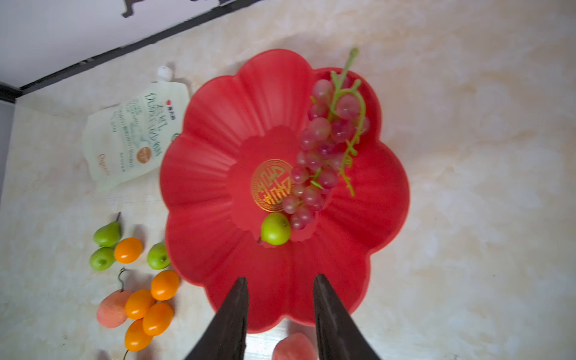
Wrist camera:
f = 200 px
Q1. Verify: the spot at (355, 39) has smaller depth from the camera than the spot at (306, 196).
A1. no

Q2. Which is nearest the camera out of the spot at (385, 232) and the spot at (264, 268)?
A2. the spot at (385, 232)

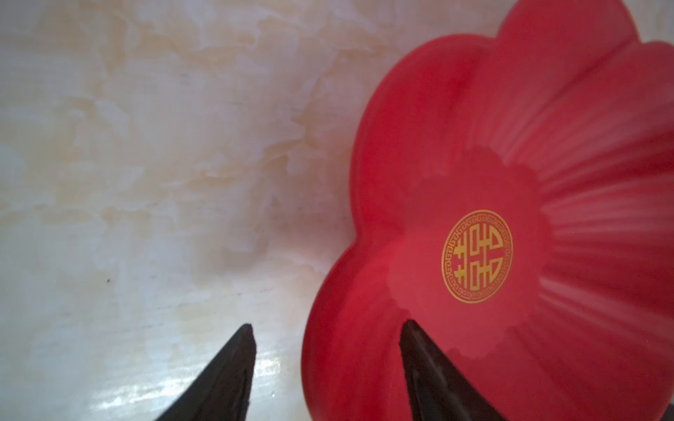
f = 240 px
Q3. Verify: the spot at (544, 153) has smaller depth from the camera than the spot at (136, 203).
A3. no

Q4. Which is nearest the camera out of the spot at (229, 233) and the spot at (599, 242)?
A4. the spot at (229, 233)

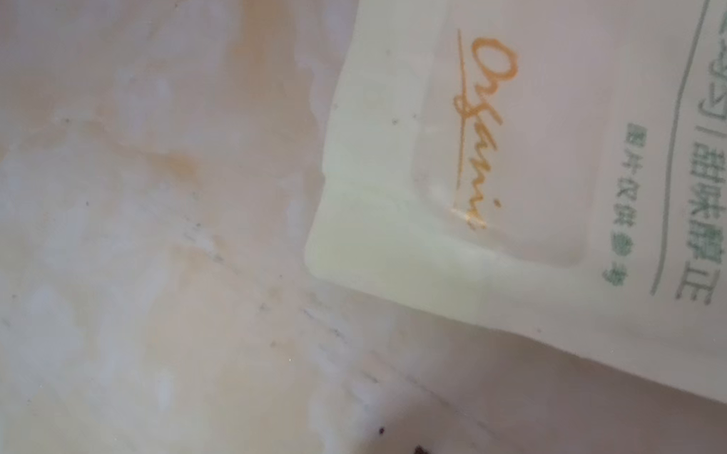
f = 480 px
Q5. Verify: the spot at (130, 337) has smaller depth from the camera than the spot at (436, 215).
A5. no

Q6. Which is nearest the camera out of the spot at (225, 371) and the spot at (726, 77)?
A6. the spot at (726, 77)

